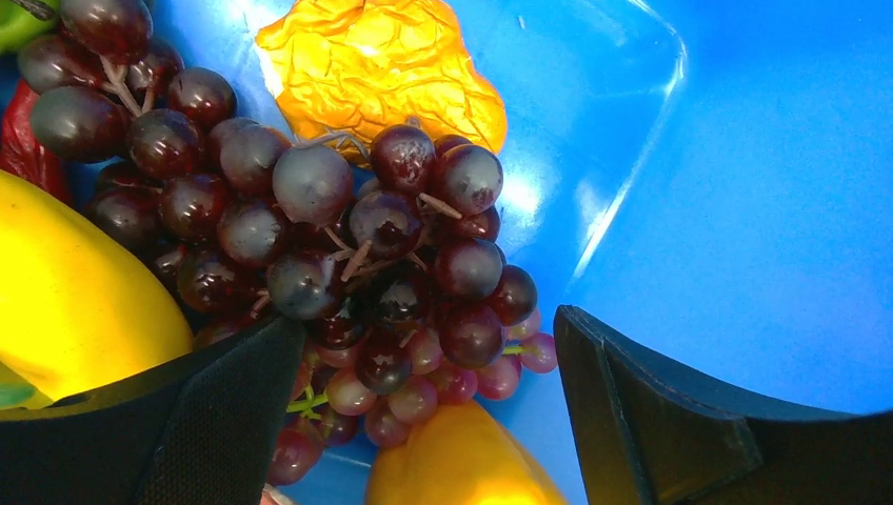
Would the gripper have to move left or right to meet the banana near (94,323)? left
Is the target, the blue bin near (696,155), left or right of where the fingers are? right
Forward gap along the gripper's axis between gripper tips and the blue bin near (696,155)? about 0.067 meters
